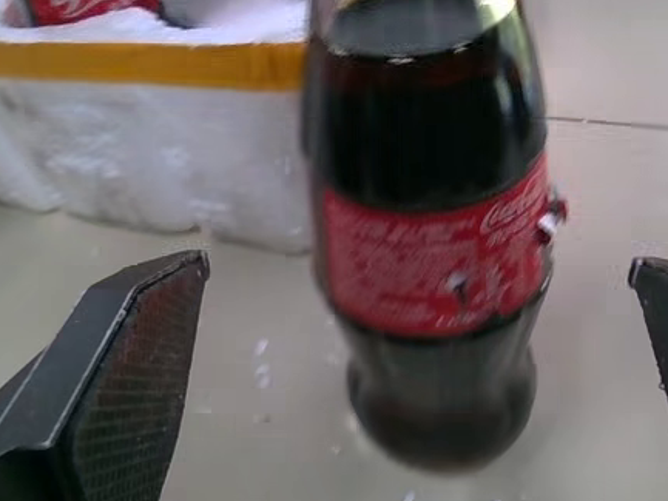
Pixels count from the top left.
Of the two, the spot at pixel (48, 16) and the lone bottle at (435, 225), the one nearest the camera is the lone bottle at (435, 225).
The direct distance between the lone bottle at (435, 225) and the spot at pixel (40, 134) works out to 191 mm.
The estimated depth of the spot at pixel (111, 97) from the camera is 206 mm.
